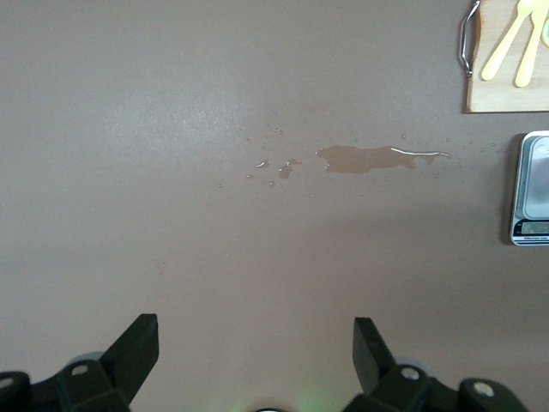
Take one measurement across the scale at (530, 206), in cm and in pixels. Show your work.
Physical span ≈ 19.9 cm
Edges: (529, 133), (529, 245)
Apparent span = 245 − 133 = 112 px
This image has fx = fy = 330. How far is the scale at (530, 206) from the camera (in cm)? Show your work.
Depth = focal length × physical span / apparent span = 330 × 19.9 / 112 = 58.6 cm
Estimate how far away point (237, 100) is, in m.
0.581
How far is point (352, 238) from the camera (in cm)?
62.7
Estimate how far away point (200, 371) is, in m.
0.695
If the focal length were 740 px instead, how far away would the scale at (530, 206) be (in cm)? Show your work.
Depth = focal length × physical span / apparent span = 740 × 19.9 / 112 = 131.5 cm
